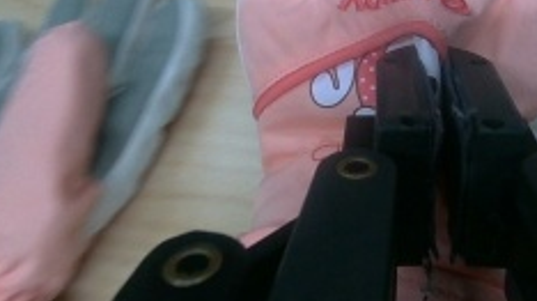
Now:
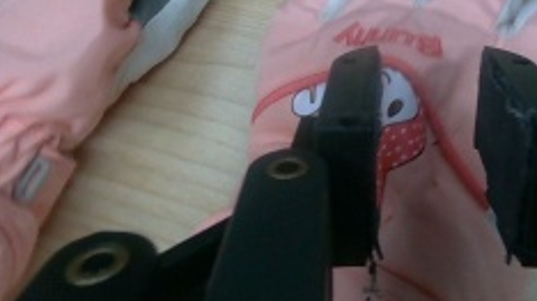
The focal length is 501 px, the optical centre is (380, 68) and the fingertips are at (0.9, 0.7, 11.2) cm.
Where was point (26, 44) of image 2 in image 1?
[0, 228]
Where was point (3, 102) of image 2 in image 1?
out of view
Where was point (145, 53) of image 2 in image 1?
[107, 203]
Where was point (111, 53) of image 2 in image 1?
[69, 222]
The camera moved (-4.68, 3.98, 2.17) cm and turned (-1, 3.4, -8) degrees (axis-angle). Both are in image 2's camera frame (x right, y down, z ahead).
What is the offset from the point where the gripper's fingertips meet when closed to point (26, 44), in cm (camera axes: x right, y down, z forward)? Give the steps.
Same point in image 1: (0, 228)
Lens distortion: small
Corrected for the turn = (0, 228) rotated by (1, -3.4, 8) degrees = (-66, 167)
Disparity in y = 167 − 44 = 123 px
Pixels from centre = 167 − 68 = 99 px
Depth = (focal length × move down − pixels from centre × move ahead) / disparity = (501 × 3.98 − 99 × 2.17) / 123 = (1993.98 − 214.83) / 123 = 1779.15 / 123 = 14.5 cm
Right of the camera ≈ -10.4 cm
Down from the camera ≈ -0.7 cm
Offset = (right, down, depth) − fingertips = (-10.4, -0.7, 14.5) − (0.9, 0.7, 11.2) = (-11.3, -1.4, 3.3) cm
Would closing now pinch that exact spot? no
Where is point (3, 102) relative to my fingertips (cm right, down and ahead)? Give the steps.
Same point in image 1: out of view, so can't triangulate
Estimated depth ≈ 13.7 cm
Right of the camera = (x − centre x) × depth / focal length = (3 − 380) × 13.7 / 501 = -10.3 cm
Down from the camera = (y − centre y) × depth / focal length = (102 − 68) × 13.7 / 501 = 0.9 cm
Offset = (right, down, depth) − fingertips = (-10.3, 0.9, 13.7) − (0.9, 0.7, 11.2) = (-11.2, 0.2, 2.5) cm
Would closing now pinch that exact spot? no
